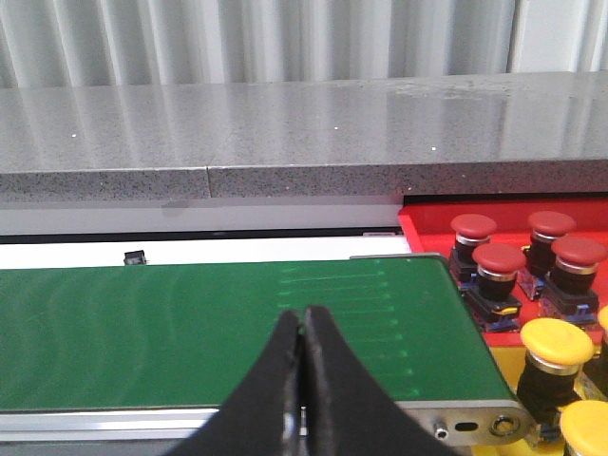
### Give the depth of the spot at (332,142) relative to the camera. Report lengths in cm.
58.7 cm

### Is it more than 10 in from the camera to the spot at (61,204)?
Yep

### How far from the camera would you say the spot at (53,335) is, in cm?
30.8 cm

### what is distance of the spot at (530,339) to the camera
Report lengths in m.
0.276 m

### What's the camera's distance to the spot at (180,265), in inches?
15.0 in

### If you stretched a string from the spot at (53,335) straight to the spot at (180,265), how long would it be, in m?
0.104 m

